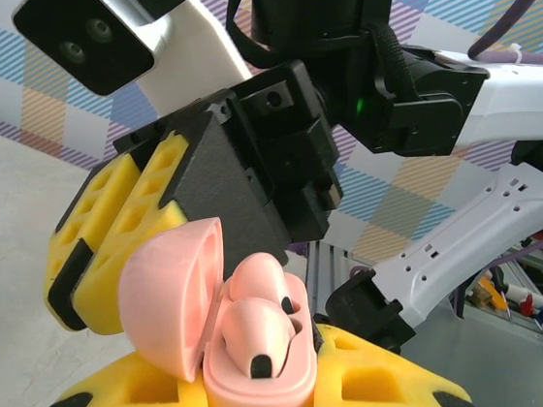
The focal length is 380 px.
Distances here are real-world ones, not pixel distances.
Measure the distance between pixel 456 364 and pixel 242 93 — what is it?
1.999 feet

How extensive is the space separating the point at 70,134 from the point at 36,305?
42.9cm

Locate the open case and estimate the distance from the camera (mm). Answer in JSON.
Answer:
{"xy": [254, 405], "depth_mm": 57}

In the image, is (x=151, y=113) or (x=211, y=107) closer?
(x=211, y=107)

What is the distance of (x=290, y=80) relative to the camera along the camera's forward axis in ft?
0.447

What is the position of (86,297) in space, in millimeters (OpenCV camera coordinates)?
(-48, 24, 97)

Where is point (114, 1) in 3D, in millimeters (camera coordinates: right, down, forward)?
(-52, -67, 124)

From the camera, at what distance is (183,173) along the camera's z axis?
105mm

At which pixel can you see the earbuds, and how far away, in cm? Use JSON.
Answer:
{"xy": [249, 333], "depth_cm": 6.2}

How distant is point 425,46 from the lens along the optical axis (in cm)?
59.3

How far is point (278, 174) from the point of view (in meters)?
0.148

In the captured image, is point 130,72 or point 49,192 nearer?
point 130,72

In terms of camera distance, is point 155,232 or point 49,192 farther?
point 49,192

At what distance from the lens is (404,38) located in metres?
0.592

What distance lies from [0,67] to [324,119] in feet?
2.597

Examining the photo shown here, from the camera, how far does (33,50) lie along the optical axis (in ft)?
2.200

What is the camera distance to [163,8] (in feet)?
0.432

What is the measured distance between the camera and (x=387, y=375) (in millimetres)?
66
